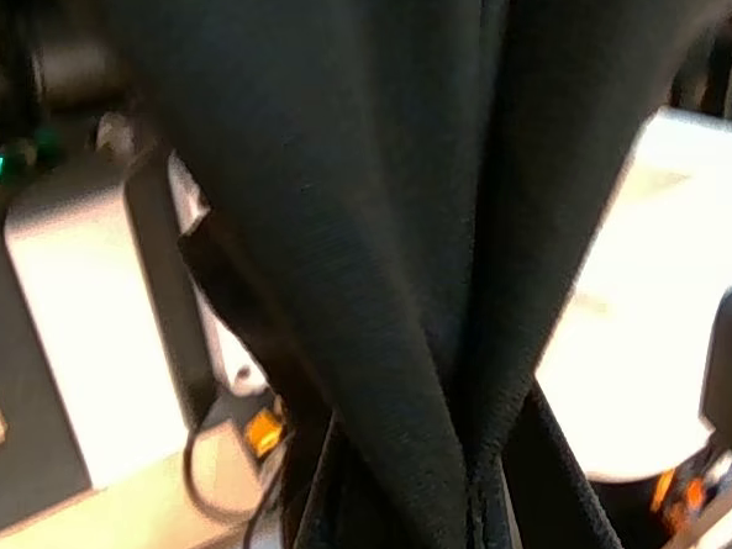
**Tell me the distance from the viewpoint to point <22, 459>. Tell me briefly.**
Depth: 13.4 inches.

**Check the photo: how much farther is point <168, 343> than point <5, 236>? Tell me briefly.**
The gap is 2.2 inches.

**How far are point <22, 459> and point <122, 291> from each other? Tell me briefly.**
My estimate is 3.3 inches.

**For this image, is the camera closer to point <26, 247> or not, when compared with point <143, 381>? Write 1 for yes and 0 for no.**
1

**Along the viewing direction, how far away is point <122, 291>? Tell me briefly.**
Depth: 13.5 inches.

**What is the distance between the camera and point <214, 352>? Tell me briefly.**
Somewhere near 15.1 inches.

